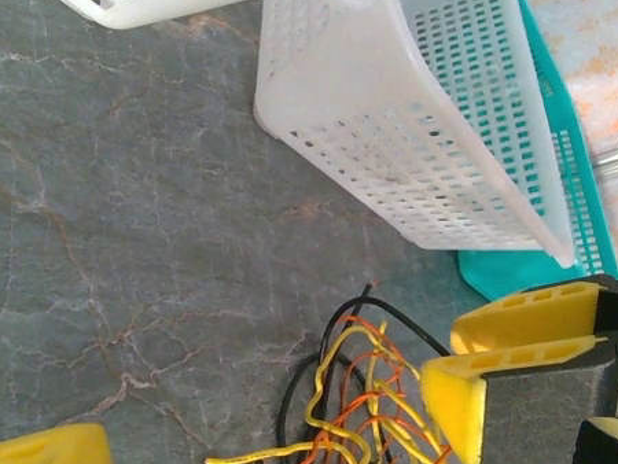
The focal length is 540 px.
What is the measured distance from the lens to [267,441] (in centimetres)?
23.1

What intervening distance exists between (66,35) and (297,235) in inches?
5.60

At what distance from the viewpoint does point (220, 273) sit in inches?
9.39

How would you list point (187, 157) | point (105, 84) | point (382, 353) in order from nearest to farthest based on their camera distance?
point (105, 84)
point (187, 157)
point (382, 353)

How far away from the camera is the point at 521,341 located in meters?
0.218

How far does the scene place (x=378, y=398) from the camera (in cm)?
29.0

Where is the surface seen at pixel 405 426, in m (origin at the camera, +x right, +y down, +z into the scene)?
(0.058, 0.116, 0.316)

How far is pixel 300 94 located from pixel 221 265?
0.089 meters

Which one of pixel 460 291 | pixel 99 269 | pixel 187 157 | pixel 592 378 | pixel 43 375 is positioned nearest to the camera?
pixel 592 378

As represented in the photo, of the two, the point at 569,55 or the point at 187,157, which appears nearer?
the point at 187,157

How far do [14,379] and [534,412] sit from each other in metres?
0.153

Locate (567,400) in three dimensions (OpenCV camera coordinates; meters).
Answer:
(0.074, 0.048, 0.149)

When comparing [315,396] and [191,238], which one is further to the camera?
[315,396]

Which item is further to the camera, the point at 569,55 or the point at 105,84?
the point at 569,55

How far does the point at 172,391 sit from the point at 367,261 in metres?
0.176

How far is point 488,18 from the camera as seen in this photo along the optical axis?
19.08 inches

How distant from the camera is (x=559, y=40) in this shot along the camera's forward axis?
0.637 meters

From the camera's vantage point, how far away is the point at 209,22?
286 millimetres

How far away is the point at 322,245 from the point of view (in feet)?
1.019

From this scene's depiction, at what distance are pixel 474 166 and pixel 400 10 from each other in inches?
3.16

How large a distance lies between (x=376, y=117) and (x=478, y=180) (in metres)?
0.069

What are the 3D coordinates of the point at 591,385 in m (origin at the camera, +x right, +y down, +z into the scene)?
(0.079, 0.043, 0.145)

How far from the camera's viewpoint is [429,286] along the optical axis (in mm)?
416
